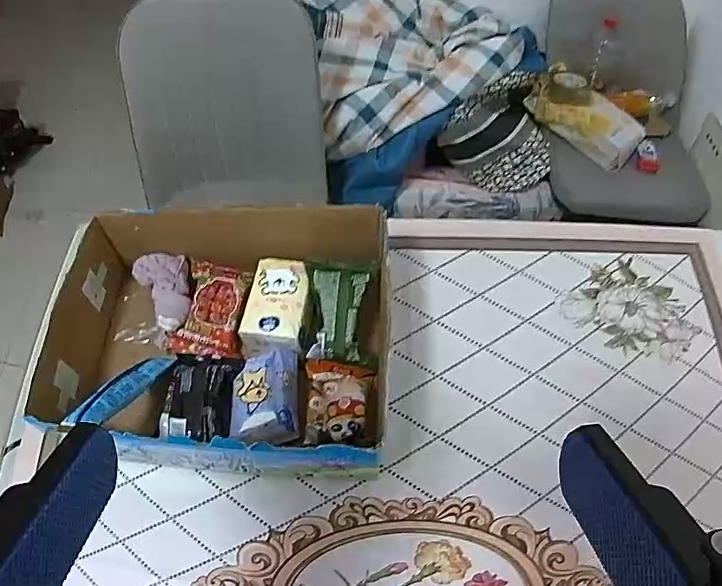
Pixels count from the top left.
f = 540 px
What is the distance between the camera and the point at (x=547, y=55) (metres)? Maybe 1.119 m.
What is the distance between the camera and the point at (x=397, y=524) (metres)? Maybe 0.463 m.
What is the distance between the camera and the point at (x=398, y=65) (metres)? Maybe 1.044 m.
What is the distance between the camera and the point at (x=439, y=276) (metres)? Maybe 0.606 m.
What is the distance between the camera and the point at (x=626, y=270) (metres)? Maybe 0.605 m.
